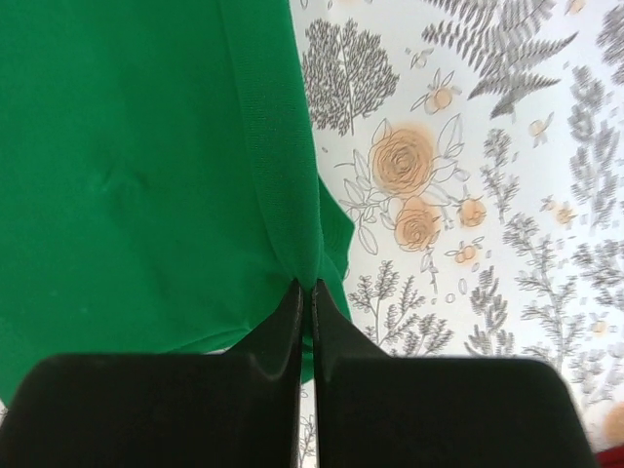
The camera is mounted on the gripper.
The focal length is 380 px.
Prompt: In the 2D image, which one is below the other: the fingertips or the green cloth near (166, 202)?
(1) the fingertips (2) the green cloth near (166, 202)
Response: 1

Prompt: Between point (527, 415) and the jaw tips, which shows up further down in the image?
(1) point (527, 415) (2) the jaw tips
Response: 1

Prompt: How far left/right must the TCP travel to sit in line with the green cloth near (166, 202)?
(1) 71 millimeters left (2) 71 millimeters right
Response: 1

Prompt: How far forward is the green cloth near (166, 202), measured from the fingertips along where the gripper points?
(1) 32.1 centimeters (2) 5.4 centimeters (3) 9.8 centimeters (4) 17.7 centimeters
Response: 2

